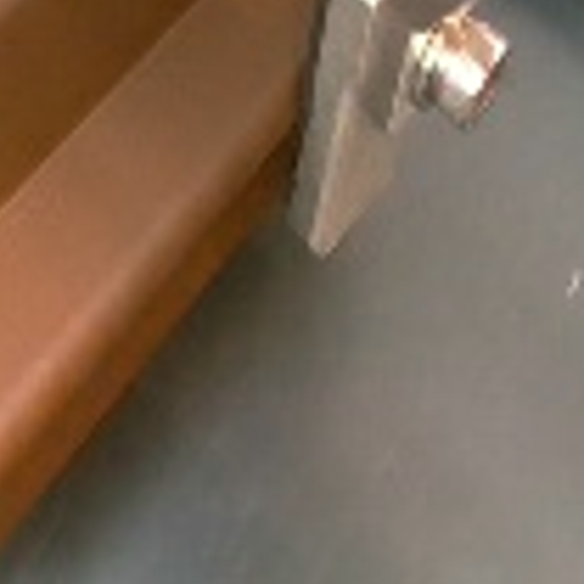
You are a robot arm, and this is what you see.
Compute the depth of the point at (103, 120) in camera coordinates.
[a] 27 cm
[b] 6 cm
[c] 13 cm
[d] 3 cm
c
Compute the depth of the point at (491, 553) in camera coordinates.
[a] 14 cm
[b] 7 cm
a
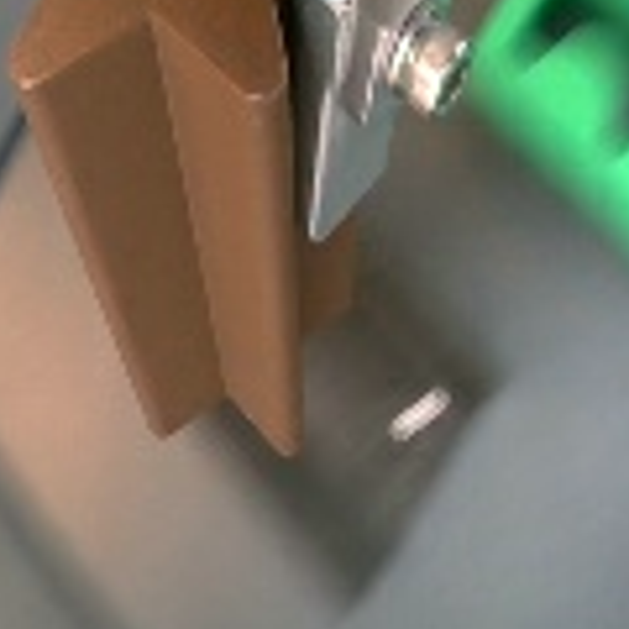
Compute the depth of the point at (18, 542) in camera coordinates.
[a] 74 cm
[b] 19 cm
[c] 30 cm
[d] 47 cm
d
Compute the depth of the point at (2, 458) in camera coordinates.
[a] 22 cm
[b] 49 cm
b
